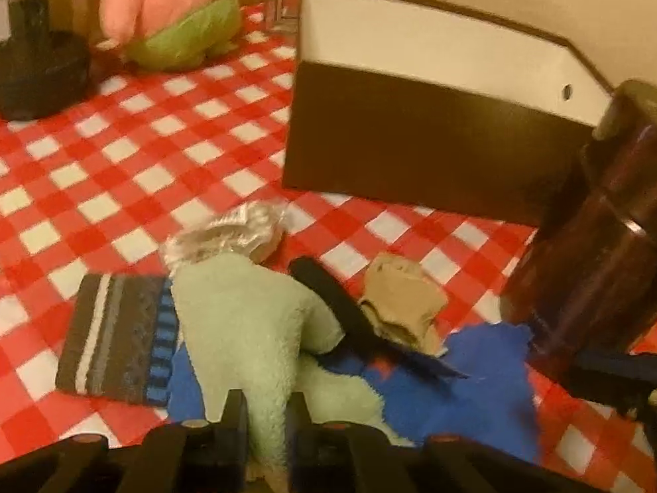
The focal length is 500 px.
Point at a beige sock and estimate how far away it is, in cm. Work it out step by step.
Pixel: (404, 303)
Endpoints: (362, 287), (438, 313)
Apparent span = sqrt((438 - 362)^2 + (313 - 287)^2) = 80 px
True span: about 5.1 cm
Distance from the camera = focal length * true span / apparent span = 500 * 5.1 / 80 = 31.9 cm
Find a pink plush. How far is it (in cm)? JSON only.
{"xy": [166, 1], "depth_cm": 44.0}
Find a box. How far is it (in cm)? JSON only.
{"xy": [421, 140], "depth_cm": 35.4}
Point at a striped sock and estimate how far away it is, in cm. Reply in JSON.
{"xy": [119, 343], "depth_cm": 27.7}
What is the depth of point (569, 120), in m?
0.317
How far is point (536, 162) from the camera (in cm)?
35.4
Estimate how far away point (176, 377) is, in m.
0.259
